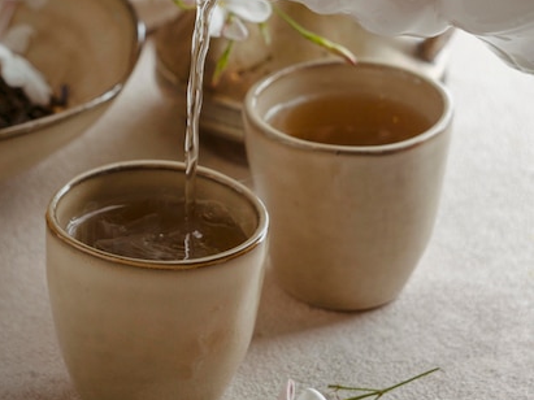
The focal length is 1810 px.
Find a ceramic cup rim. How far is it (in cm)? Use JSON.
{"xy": [144, 262], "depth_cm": 59.4}
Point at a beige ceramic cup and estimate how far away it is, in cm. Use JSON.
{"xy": [153, 304], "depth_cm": 59.9}
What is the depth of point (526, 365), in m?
0.69
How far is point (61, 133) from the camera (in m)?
0.74
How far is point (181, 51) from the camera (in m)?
0.83
